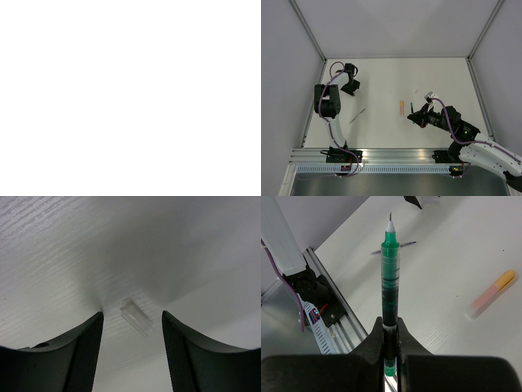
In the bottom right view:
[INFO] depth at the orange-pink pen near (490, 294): 330 mm
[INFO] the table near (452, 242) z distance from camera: 433 mm
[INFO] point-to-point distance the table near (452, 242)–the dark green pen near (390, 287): 388 mm
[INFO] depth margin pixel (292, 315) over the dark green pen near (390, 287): 494 mm
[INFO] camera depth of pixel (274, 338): 584 mm
